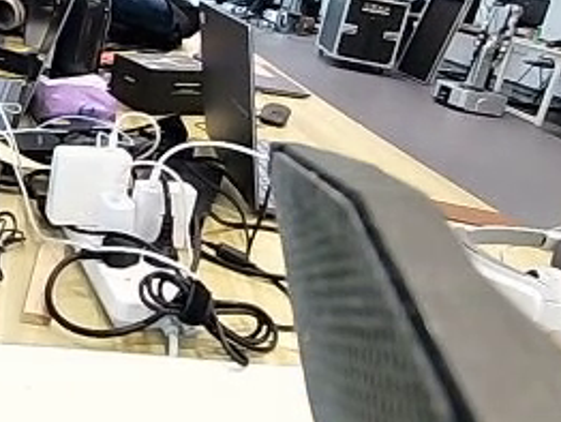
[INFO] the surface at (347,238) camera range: 2.9in.
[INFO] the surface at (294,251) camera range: 3.6in.
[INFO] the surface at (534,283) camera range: 26.7in.
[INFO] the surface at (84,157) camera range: 23.4in.
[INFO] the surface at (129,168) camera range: 24.0in.
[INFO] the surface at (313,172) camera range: 3.3in.
